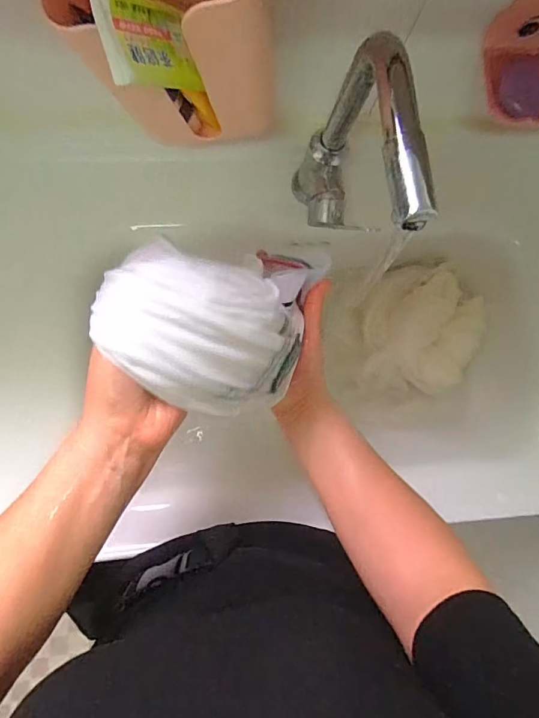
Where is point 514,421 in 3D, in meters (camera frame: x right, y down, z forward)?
(0.312, 0.079, 0.573)

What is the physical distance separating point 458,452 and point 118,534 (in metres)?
0.434

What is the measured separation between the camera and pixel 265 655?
333mm

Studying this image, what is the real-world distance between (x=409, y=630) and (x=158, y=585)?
0.687 ft

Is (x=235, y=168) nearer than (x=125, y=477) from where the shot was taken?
No

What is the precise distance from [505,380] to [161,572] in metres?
0.468

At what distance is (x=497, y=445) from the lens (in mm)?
579

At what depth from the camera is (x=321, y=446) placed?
41.2cm

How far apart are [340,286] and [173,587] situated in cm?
40.8

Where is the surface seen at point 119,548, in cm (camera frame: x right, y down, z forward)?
(-15.8, 20.0, 47.1)

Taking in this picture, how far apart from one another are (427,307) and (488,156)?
258 millimetres

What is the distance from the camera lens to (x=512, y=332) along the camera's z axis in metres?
0.577

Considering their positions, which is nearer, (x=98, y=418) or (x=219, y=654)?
(x=98, y=418)

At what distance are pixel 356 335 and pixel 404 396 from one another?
0.106 meters

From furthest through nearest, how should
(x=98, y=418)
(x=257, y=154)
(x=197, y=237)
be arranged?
(x=197, y=237)
(x=257, y=154)
(x=98, y=418)

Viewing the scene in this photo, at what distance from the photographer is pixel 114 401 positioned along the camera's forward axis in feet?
0.953

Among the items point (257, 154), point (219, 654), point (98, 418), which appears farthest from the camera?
point (257, 154)

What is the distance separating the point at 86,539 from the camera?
11.71 inches

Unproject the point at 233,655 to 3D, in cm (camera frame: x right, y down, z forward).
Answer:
(-2.7, 21.9, 33.0)

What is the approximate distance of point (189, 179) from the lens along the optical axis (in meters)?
0.551

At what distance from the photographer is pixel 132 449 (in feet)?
0.982

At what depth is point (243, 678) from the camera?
1.052ft

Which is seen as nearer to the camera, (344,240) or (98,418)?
(98,418)
